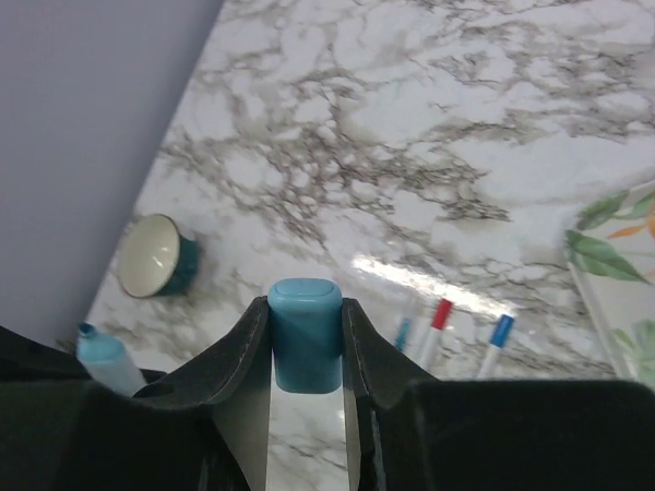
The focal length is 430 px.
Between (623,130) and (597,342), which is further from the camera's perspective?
(623,130)

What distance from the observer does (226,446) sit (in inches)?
2.74

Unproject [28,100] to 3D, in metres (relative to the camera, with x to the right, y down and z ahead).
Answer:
(-0.396, -0.192, 0.565)

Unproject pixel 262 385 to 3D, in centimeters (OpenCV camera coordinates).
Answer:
(-1.7, 3.6, 10.8)

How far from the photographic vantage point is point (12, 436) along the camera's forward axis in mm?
32

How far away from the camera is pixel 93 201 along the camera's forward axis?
67.4 centimetres

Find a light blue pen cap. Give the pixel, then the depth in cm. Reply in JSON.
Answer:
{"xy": [304, 336], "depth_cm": 13.4}

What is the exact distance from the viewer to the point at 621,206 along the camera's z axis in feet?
1.23

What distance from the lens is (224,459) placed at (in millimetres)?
68

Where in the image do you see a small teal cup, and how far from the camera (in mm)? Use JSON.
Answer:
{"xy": [155, 254], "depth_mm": 578}

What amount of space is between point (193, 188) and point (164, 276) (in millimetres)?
154

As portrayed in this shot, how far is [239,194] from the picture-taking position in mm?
596

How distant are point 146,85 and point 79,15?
0.13 meters

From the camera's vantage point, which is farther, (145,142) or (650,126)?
(145,142)

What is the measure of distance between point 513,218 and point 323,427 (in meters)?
0.29

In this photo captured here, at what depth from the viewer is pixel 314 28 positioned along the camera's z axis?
0.61m

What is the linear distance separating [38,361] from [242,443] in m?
0.22

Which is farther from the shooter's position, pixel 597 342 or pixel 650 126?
pixel 650 126

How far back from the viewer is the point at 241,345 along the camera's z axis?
100 mm
